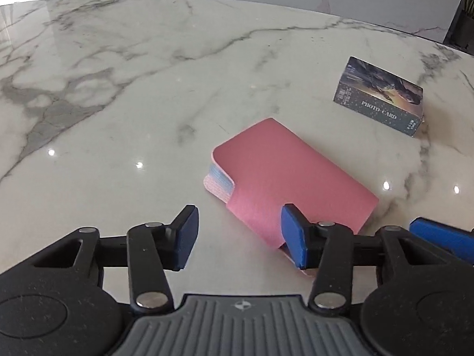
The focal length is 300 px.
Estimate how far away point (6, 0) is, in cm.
127.3
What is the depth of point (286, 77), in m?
0.30
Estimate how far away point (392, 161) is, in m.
0.23
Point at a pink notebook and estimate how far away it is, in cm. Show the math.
Position in the image: (264, 169)
Edge pixels: (254, 232), (315, 151)
Size in pixels = √((315 - 254)² + (232 - 151)²) = 101 px
True size ≈ 6.4 cm
Distance from the camera = focal length × true size / size in pixels = 300 × 6.4 / 101 = 19.0 cm
